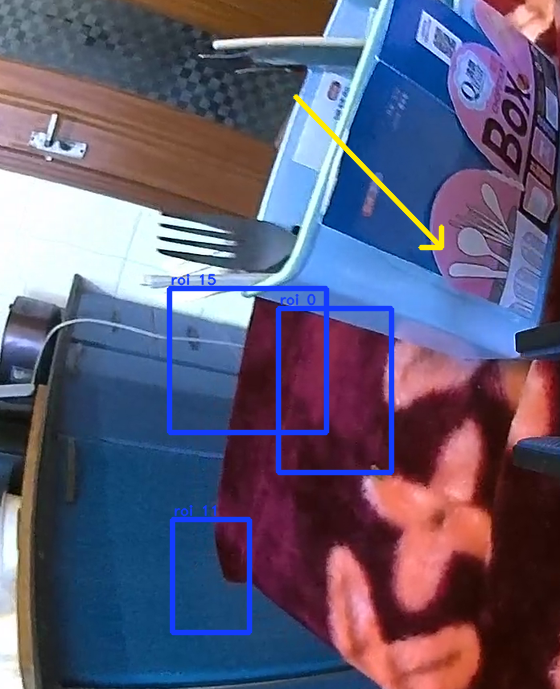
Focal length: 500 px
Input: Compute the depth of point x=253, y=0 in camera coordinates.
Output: approx. 4.1 ft
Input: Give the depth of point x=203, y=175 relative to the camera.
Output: approx. 4.7 ft
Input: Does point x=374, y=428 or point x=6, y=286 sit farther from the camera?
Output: point x=6, y=286
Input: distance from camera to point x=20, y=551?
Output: approx. 1.7 ft
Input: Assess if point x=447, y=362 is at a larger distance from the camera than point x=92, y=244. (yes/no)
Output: no
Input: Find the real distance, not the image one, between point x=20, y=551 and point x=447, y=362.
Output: approx. 1.8 ft
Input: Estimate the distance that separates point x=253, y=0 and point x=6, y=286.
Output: approx. 3.6 ft
